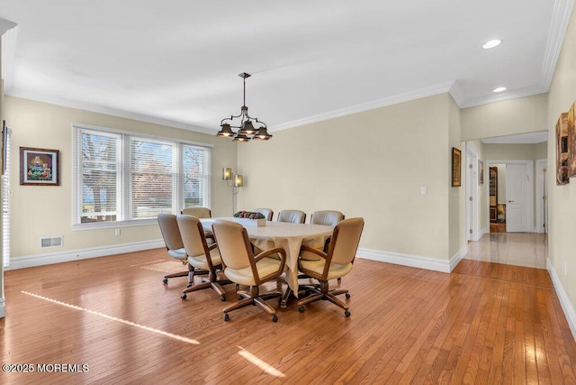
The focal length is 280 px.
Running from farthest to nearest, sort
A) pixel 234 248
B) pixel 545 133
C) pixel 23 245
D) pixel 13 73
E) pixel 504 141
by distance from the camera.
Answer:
pixel 504 141 > pixel 545 133 > pixel 23 245 > pixel 13 73 > pixel 234 248

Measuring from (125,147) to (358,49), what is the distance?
182 inches

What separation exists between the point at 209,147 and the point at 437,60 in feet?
16.7

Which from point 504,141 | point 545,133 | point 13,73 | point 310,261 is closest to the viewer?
point 310,261

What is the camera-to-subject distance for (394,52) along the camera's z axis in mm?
3168

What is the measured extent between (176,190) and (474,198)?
6.92 m

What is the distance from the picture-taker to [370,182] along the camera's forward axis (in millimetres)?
4949

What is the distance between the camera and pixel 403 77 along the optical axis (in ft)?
12.6

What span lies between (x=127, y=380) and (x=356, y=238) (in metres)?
2.12

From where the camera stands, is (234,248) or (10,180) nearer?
(234,248)

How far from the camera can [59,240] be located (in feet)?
15.3

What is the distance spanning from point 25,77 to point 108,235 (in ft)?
9.04

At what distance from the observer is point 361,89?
14.1 feet

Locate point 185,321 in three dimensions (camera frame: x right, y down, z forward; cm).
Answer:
(-95, 119, 259)

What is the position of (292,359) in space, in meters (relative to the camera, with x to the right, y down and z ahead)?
(0.04, 1.19, 2.00)

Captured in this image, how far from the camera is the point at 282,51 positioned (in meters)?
3.14

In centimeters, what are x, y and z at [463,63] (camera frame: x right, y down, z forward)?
(215, -158, 344)

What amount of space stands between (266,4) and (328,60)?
1190 mm

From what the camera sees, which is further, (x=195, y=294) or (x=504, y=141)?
(x=504, y=141)

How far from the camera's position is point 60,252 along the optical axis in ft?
15.3

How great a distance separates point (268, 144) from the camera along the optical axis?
672cm

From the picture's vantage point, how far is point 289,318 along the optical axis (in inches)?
104

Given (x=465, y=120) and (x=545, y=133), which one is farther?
(x=545, y=133)
